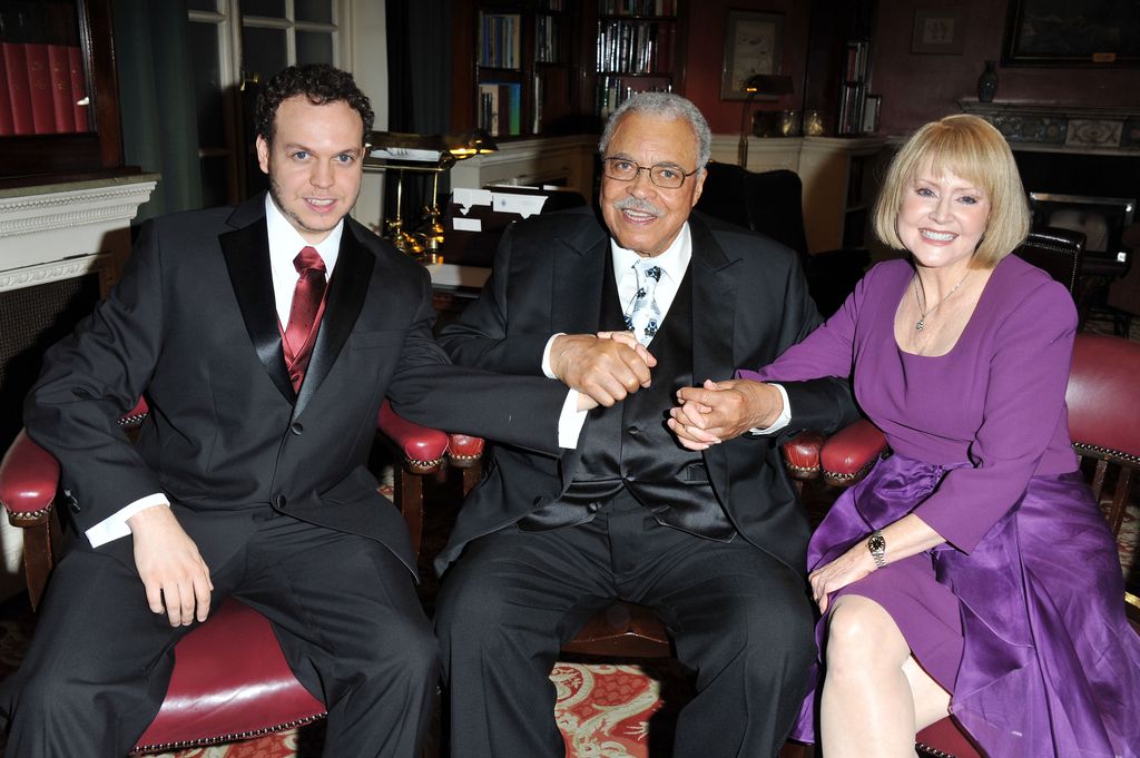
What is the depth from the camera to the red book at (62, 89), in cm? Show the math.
Edge pixels: (57, 46), (66, 133)
Real size across the line of sight ≈ 22.1 cm
Size in the image = √((66 - 57)² + (133 - 46)²) = 87 px
Focal length ≈ 1010 px
Depth = focal length × real size / size in the image = 1010 × 22.1 / 87 = 256.6 cm
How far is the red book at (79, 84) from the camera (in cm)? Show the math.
Edge pixels: (75, 47), (84, 132)
Real size across the line of sight ≈ 22.0 cm
Size in the image = √((84 - 75)² + (132 - 47)²) = 85 px
Depth = focal length × real size / size in the image = 1010 × 22.0 / 85 = 261.4 cm
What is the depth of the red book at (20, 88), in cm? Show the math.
Edge pixels: (12, 43), (24, 135)
Real size across the line of sight ≈ 22.4 cm
Size in the image = √((24 - 12)² + (135 - 43)²) = 93 px
Depth = focal length × real size / size in the image = 1010 × 22.4 / 93 = 243.3 cm
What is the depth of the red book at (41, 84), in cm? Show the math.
Edge pixels: (35, 43), (45, 134)
Real size across the line of sight ≈ 22.5 cm
Size in the image = √((45 - 35)² + (134 - 43)²) = 92 px
Depth = focal length × real size / size in the image = 1010 × 22.5 / 92 = 247.0 cm
